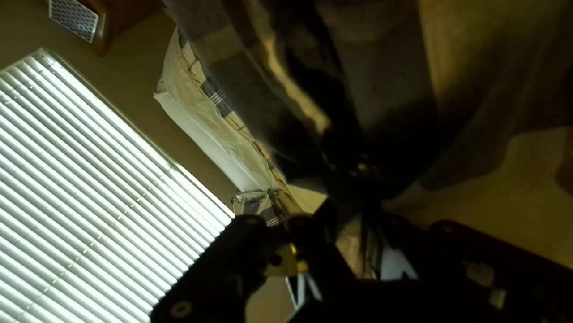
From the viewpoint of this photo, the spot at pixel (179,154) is 6 ft away.
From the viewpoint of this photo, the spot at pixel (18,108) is 5 ft away.
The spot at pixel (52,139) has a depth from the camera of 5 ft.
